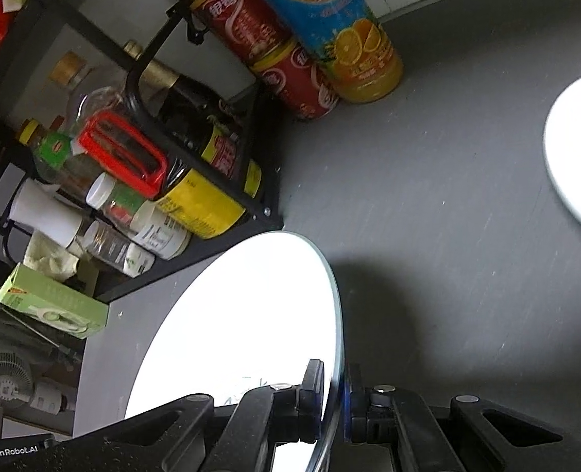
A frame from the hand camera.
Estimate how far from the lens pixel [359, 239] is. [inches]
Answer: 12.0 in
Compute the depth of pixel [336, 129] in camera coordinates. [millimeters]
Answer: 396 mm
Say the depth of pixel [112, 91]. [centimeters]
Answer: 28.3 cm
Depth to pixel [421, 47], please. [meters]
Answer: 0.383 m
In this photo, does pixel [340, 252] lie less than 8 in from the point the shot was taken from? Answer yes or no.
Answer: no
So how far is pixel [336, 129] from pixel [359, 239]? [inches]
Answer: 5.8 in
